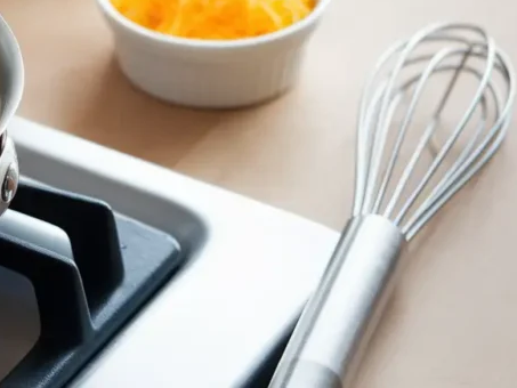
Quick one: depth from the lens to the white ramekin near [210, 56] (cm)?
82.9 cm.
